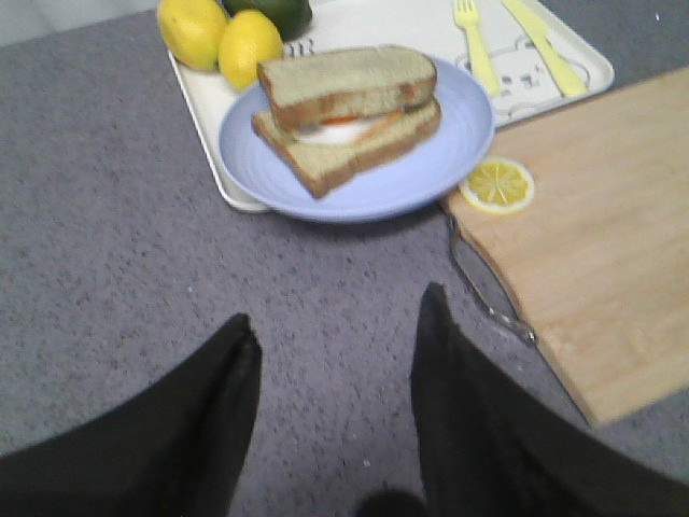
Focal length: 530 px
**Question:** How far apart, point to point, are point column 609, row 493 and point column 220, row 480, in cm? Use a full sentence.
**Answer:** The estimated distance from point column 220, row 480 to point column 609, row 493 is 6.1 centimetres.

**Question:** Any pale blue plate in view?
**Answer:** Yes

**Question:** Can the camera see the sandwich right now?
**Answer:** Yes

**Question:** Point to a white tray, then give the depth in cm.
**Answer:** column 415, row 28, 56.3 centimetres

